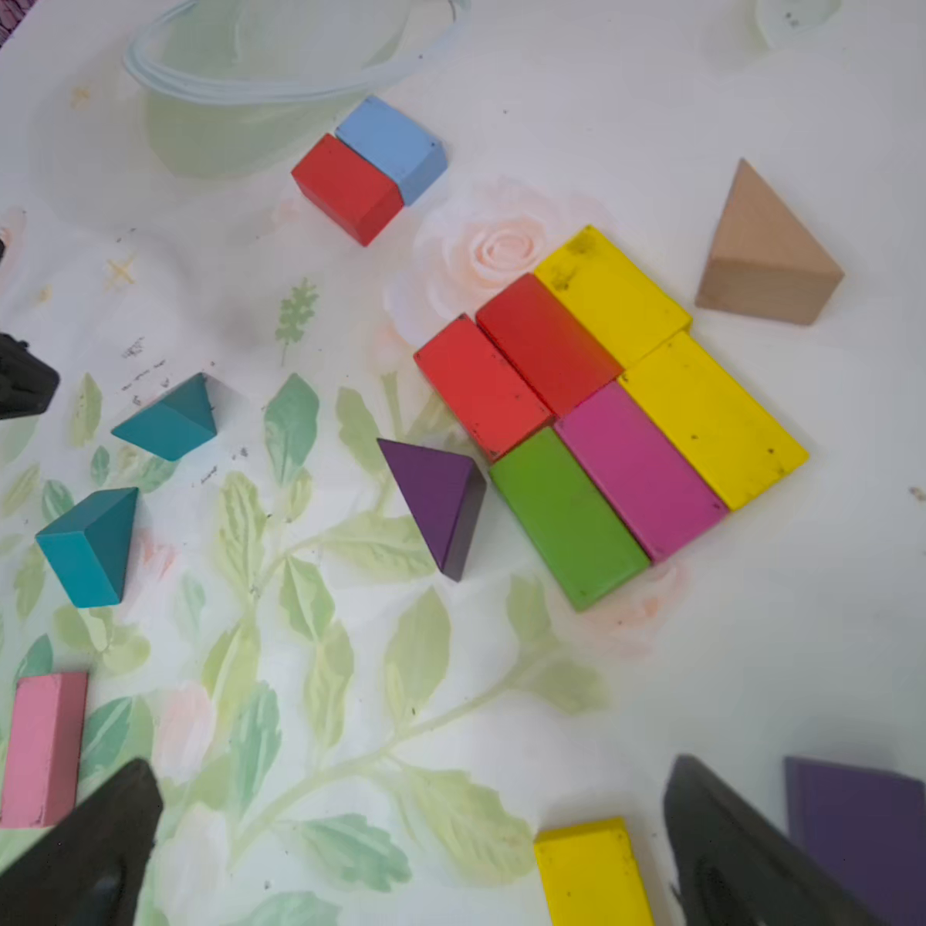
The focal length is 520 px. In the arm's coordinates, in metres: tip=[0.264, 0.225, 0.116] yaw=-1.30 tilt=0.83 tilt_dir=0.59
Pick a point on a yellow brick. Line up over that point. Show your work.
Yellow brick: pixel (591, 874)
Going straight down, the gripper lands at: (504, 722)
Gap right in the picture ≈ 0.027 m
Gap up in the picture ≈ -0.039 m
Picture right, in the arm's axes = (cos(yaw), sin(yaw)) = (cos(-1.30), sin(-1.30)) = (0.267, -0.964)
Picture up, in the arm's axes = (-sin(yaw), cos(yaw)) = (0.964, 0.267)
Move = gap right × picture right + gap up × picture up = 0.027 × (0.267, -0.964) + (-0.039) × (0.964, 0.267) = (-0.030, -0.036) m
New position = tip + move = (0.264, 0.225) + (-0.030, -0.036) = (0.234, 0.189) m
Distance to move = √((-0.030)² + (-0.036)²) = 0.047 m
Lined up already (within 0.02 m)? 0.047 ≥ 0.02, so no
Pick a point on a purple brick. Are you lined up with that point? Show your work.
Purple brick: pixel (861, 842)
Going straight down, the gripper lands at: (504, 722)
Gap right in the picture ≈ 0.099 m
Gap up in the picture ≈ -0.023 m
Picture right, in the arm's axes = (cos(yaw), sin(yaw)) = (cos(-1.30), sin(-1.30)) = (0.267, -0.964)
Picture up, in the arm's axes = (-sin(yaw), cos(yaw)) = (0.964, 0.267)
Move = gap right × picture right + gap up × picture up = 0.099 × (0.267, -0.964) + (-0.023) × (0.964, 0.267) = (0.004, -0.102) m
New position = tip + move = (0.264, 0.225) + (0.004, -0.102) = (0.268, 0.123) m
Distance to move = √(0.004² + (-0.102)²) = 0.102 m
Lined up (within 0.02 m)? 0.102 ≥ 0.02, so no
